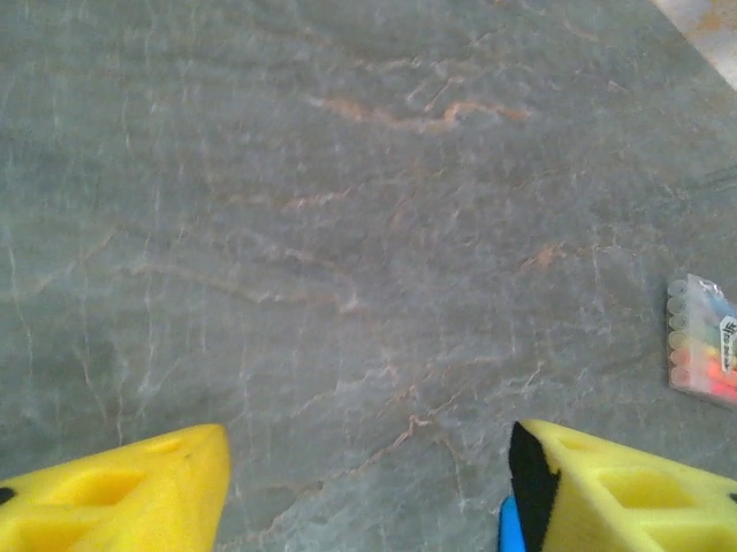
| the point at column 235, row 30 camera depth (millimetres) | 206 |
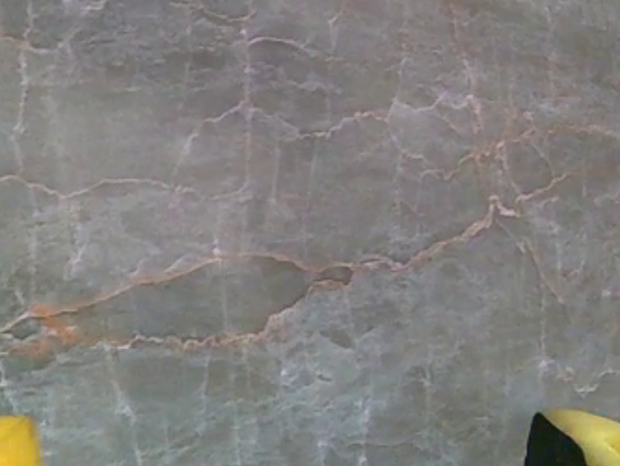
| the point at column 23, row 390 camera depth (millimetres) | 123 |
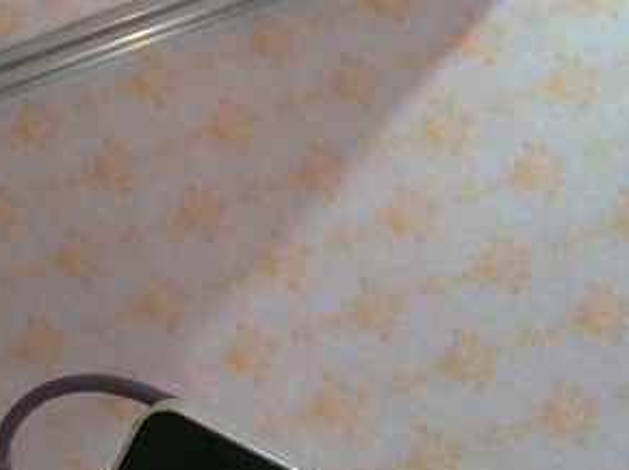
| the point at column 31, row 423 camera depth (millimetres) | 751 |
